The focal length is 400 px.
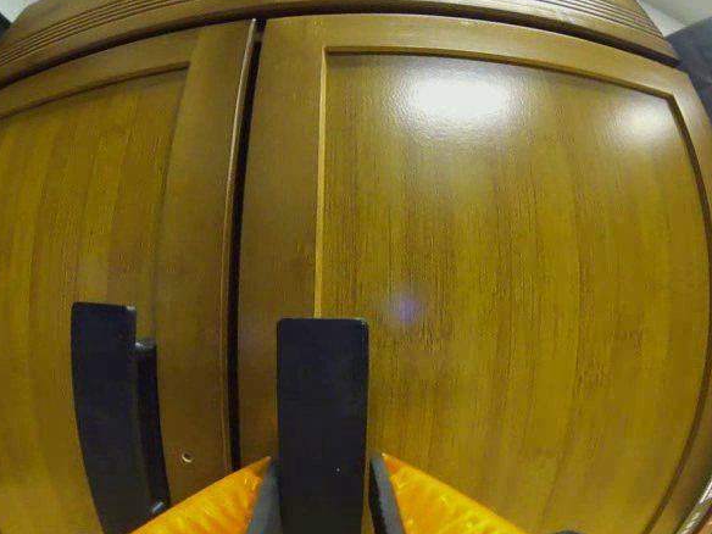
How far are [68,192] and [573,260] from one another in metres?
0.257

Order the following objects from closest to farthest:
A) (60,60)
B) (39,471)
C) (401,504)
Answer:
(401,504) < (39,471) < (60,60)

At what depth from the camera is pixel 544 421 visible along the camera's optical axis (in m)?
0.149

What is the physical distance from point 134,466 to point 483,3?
320mm

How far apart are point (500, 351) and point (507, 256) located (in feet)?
0.150

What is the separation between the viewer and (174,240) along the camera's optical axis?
0.531 feet

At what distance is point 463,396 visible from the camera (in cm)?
15.2

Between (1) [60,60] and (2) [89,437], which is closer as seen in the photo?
(2) [89,437]

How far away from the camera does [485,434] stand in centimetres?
15.0

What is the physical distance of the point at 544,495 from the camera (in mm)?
144

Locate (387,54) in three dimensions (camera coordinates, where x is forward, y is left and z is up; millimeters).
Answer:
(172, -18, 123)

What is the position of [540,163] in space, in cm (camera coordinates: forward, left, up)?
(16.3, -8.7, 5.5)

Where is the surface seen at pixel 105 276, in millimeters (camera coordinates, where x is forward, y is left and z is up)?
(161, 120, -4)

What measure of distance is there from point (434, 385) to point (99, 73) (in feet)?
0.896

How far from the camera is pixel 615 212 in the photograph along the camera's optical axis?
0.159 metres

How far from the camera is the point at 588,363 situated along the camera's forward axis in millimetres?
151

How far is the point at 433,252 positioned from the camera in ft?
0.523

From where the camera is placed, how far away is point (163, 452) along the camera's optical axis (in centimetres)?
14.8

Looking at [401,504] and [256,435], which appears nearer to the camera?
[401,504]

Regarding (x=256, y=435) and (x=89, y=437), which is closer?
(x=89, y=437)

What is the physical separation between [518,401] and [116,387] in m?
0.162

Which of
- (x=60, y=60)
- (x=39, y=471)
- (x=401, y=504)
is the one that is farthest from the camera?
(x=60, y=60)

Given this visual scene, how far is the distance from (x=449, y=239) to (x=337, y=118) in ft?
0.262
